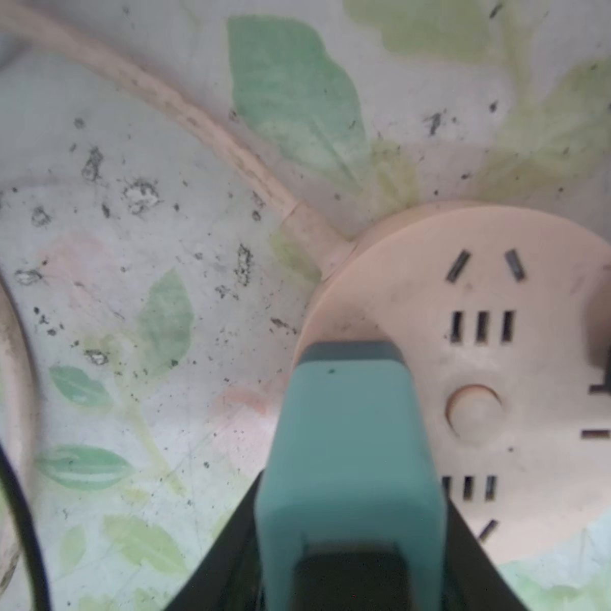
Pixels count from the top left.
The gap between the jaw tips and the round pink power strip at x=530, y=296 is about 0.069 m.
